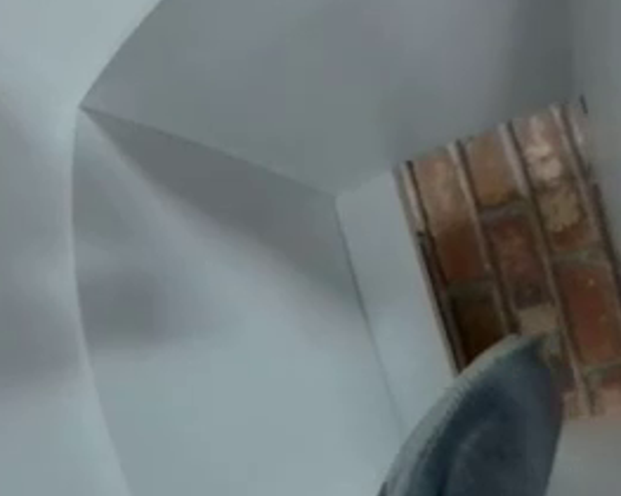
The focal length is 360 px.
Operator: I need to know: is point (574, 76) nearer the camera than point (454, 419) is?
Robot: no
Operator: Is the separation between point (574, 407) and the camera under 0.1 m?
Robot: no
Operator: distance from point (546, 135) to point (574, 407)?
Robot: The distance from point (546, 135) to point (574, 407) is 0.294 m.
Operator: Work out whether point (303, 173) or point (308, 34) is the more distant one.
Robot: Of point (303, 173) and point (308, 34), the more remote from the camera is point (303, 173).
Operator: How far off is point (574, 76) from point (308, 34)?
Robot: A string stretched from point (308, 34) to point (574, 76) would measure 0.165 m.
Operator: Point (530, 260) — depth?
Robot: The distance between the lens and point (530, 260) is 0.314 m.
